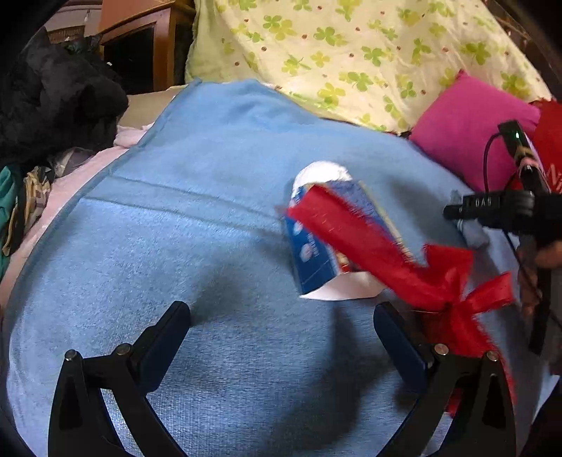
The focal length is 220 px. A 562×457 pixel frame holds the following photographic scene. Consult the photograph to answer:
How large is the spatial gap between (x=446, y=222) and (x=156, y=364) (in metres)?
0.30

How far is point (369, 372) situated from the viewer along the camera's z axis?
0.323ft

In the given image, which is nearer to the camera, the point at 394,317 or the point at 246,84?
the point at 394,317

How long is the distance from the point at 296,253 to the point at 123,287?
12.6 centimetres

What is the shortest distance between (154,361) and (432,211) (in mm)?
304

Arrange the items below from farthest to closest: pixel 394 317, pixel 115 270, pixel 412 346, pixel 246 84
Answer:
pixel 246 84, pixel 115 270, pixel 394 317, pixel 412 346

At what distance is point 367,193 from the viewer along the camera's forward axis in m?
0.16

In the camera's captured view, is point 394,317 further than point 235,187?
No

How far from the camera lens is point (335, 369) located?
10.0 cm

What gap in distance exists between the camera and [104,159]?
28.1 cm

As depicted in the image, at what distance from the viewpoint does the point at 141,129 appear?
1.209ft

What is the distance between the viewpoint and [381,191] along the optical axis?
0.787 feet

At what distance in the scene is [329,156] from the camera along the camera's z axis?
0.30 meters

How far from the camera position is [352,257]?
0.11 meters

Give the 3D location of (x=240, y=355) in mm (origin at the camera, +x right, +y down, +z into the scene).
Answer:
(-21, 60, 102)

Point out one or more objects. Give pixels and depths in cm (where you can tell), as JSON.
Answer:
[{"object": "white crumpled wad", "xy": [321, 172], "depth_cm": 17.9}, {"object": "red ribbon bow", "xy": [421, 277], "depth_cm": 10.2}, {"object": "blue printed cardboard box", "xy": [316, 242]}]

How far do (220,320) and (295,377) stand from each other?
53 millimetres

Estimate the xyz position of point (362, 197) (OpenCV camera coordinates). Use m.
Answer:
(0.064, -0.034, 0.159)
